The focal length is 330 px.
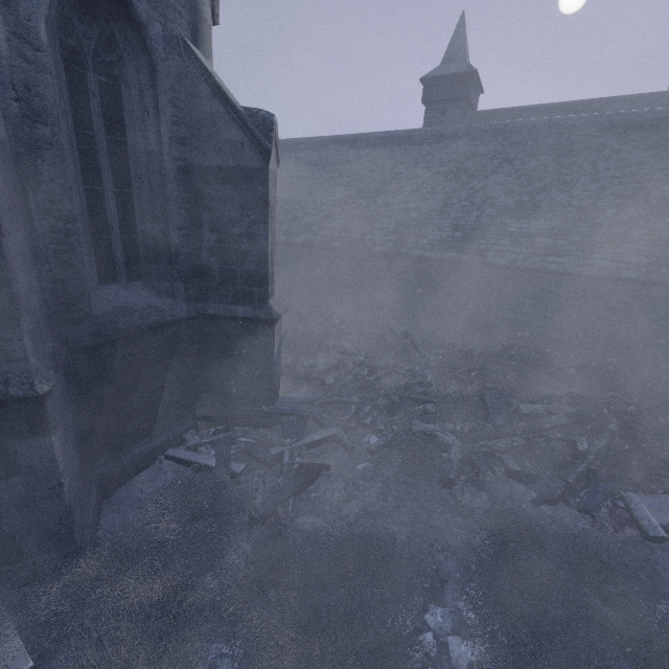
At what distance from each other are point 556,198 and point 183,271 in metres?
13.8

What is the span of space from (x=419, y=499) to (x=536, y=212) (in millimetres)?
12288

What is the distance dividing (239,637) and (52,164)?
5165mm

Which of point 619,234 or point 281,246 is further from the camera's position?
point 281,246

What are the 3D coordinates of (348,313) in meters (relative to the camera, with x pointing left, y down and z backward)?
(-0.62, -0.93, -14.58)

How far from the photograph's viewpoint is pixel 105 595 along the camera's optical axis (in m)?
3.32

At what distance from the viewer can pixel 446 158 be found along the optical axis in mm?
16375

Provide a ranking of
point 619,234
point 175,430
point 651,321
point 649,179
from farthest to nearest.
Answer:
point 649,179 → point 619,234 → point 651,321 → point 175,430

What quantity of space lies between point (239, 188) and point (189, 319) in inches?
89.3

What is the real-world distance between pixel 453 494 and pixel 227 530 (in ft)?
11.0

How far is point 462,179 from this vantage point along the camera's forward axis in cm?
1508

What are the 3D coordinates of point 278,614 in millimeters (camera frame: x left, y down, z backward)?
(545, 2723, -3258)

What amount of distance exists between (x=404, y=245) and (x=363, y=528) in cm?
1187

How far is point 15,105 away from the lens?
3227mm

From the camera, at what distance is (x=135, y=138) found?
4609 mm

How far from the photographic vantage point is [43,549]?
3484 mm

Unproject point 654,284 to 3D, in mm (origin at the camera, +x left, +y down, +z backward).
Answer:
(-9631, -1492, -10055)

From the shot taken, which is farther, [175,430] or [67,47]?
[175,430]

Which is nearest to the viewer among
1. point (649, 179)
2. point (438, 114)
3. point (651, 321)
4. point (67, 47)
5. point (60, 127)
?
point (60, 127)

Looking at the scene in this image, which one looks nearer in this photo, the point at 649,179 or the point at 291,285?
the point at 649,179

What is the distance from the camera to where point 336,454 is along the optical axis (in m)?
5.92

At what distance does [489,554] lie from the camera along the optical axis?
4.00 meters

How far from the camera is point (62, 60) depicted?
3840mm
